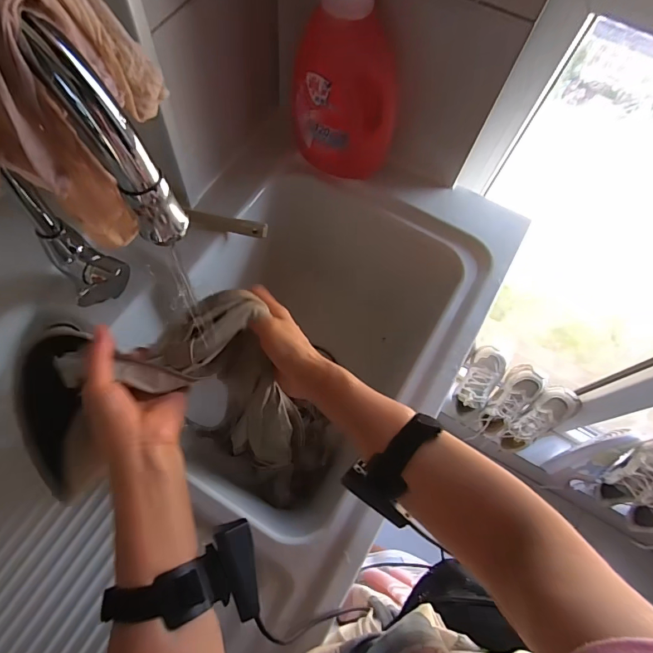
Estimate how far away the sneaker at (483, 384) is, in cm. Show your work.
Edge pixels: (494, 347), (464, 414)
Real size parallel to the image plane ≈ 20.5 cm
Size in pixels = √((494 - 464)² + (414 - 347)²) = 73 px
Focal length ≈ 420 px
Distance = focal length · real size / size in pixels = 420 · 20.5 / 73 = 117.9 cm
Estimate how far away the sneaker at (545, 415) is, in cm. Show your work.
Edge pixels: (571, 390), (510, 451)
Real size parallel to the image plane ≈ 23.3 cm
Size in pixels = √((571 - 510)² + (451 - 390)²) = 86 px
Distance = focal length · real size / size in pixels = 420 · 23.3 / 86 = 113.8 cm
